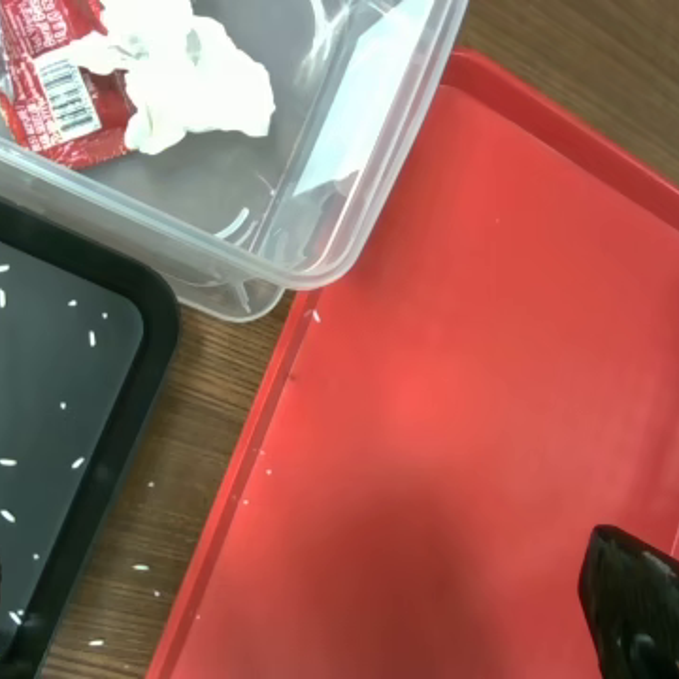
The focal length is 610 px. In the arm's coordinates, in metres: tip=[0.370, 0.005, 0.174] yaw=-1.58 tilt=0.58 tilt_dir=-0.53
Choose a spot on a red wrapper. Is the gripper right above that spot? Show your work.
Red wrapper: pixel (68, 112)
Spot straight below the gripper: (155, 431)
Gap right in the image ≈ -0.039 m
Gap up in the image ≈ 0.130 m
Image right, in the arm's axes = (cos(yaw), sin(yaw)) = (cos(-1.58), sin(-1.58)) = (-0.009, -1.000)
Image up, in the arm's axes = (-sin(yaw), cos(yaw)) = (1.000, -0.009)
Move = gap right × image right + gap up × image up = -0.039 × (-0.009, -1.000) + 0.130 × (1.000, -0.009) = (0.130, 0.038) m
Target = tip + move = (0.370, 0.005) + (0.130, 0.038) = (0.500, 0.043) m
Length of the move = √(0.130² + 0.038²) = 0.135 m
Lined up (within 0.02 m)? 0.135 ≥ 0.02, so no
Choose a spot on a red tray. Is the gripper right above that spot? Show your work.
Red tray: pixel (504, 404)
Spot straight below the gripper: (155, 431)
Gap right in the image ≈ 0.185 m
Gap up in the image ≈ 0.011 m
Image right, in the arm's axes = (cos(yaw), sin(yaw)) = (cos(-1.58), sin(-1.58)) = (-0.009, -1.000)
Image up, in the arm's axes = (-sin(yaw), cos(yaw)) = (1.000, -0.009)
Move = gap right × image right + gap up × image up = 0.185 × (-0.009, -1.000) + 0.011 × (1.000, -0.009) = (0.009, -0.185) m
Target = tip + move = (0.370, 0.005) + (0.009, -0.185) = (0.379, -0.180) m
Length of the move = √(0.009² + (-0.185)²) = 0.185 m
Lined up (within 0.02 m)? 0.185 ≥ 0.02, so no
